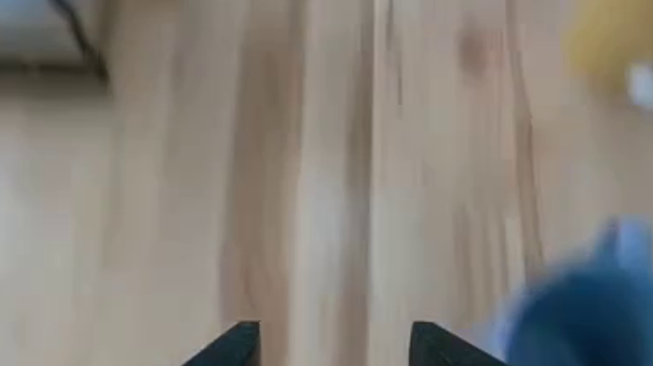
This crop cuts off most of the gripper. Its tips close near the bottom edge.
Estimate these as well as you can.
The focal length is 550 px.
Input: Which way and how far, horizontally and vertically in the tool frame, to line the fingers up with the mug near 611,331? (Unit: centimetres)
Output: Shift 13.7 centimetres to the right and 6.5 centimetres down.
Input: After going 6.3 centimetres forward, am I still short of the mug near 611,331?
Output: yes
